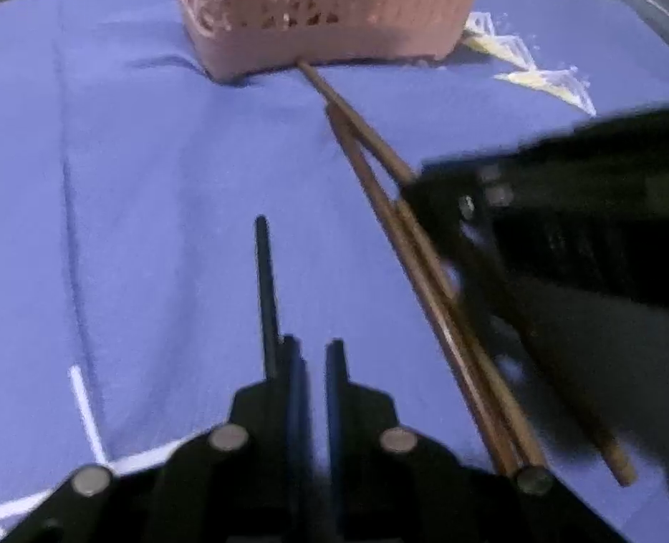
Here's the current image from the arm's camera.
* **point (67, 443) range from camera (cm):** 10.3
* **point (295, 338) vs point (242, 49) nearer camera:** point (295, 338)
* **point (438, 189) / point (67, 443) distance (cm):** 14.2
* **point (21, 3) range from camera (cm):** 23.3
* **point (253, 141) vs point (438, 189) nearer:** point (438, 189)
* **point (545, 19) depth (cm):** 34.1
